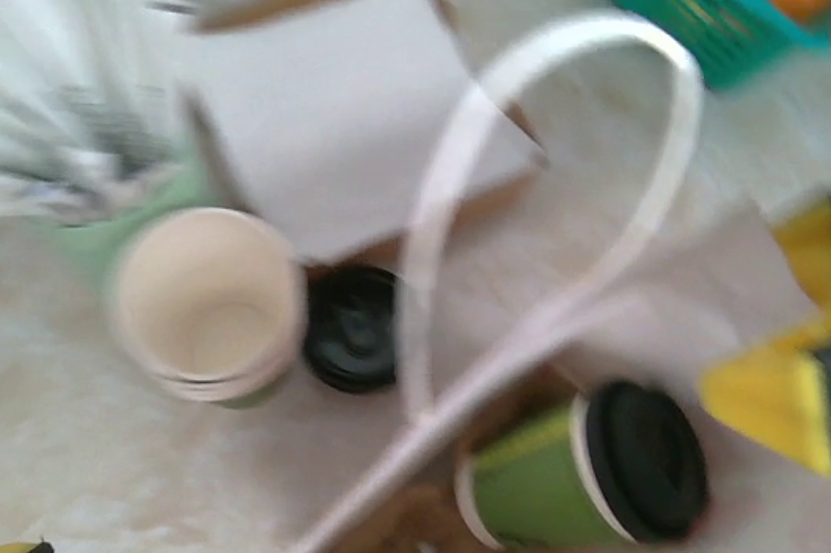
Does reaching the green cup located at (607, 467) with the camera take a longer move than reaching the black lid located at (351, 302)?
no
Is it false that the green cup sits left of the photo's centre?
yes
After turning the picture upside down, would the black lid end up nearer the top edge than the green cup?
no
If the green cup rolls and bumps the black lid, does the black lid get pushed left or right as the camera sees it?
left
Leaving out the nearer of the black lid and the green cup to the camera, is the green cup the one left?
no
